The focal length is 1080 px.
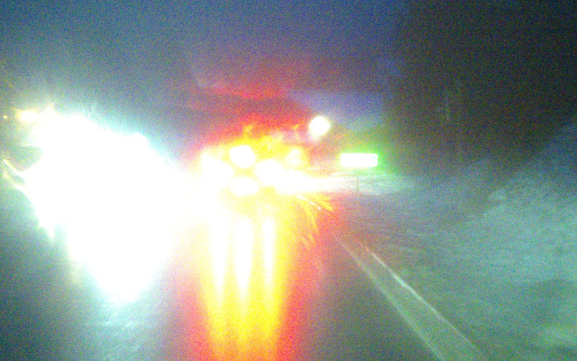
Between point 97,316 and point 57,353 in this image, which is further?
point 97,316

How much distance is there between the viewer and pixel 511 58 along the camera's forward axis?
25.9 m

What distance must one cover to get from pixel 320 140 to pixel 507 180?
690 inches

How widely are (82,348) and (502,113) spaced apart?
68.5 ft

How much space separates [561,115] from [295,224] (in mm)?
11143

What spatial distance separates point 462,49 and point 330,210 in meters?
27.4

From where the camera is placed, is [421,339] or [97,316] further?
[97,316]

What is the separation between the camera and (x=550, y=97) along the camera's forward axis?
23916 mm

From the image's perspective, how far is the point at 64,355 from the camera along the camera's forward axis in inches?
334

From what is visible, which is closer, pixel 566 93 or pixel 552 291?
pixel 552 291

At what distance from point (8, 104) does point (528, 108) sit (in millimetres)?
18989

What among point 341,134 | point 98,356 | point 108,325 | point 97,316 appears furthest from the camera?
point 341,134

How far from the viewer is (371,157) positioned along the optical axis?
32.0m

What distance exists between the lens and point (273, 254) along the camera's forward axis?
1148 inches

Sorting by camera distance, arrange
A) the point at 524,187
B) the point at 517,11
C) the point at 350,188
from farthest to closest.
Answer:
the point at 350,188 > the point at 517,11 > the point at 524,187

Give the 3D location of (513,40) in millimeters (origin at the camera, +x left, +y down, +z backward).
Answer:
(-5080, -3155, -24384)

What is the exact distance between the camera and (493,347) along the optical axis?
8.12 meters

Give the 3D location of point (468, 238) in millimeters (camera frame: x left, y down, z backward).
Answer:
(-3211, 1025, -19257)

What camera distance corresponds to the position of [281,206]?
2914 cm

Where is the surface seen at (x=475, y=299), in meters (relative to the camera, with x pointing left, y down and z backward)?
(-1.93, 1.22, -11.14)

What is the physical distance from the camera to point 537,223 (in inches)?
713

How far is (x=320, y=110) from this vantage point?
131ft

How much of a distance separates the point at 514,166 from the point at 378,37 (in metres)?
9.78
